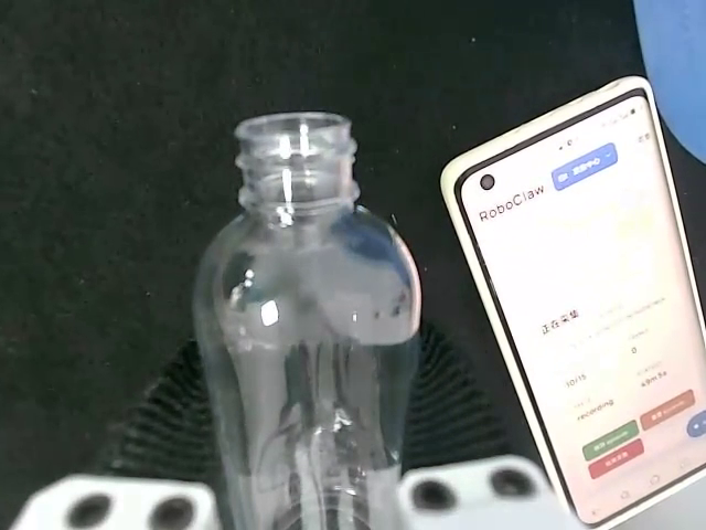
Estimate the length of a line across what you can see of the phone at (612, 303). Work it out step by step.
True span: about 7.4 cm
Edge pixels: (501, 346), (692, 274)
Span in the image = sqrt((692 - 501)^2 + (346 - 274)^2) = 204 px
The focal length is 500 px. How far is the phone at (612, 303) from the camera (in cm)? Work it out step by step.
Distance from the camera = focal length * true span / span in the image = 500 * 7.4 / 204 = 18.1 cm
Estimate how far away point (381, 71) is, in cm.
14.9
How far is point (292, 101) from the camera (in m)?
0.148
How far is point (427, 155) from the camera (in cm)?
15.7
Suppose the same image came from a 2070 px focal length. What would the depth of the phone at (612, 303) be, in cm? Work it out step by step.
Distance from the camera = focal length * true span / span in the image = 2070 * 7.4 / 204 = 75.1 cm
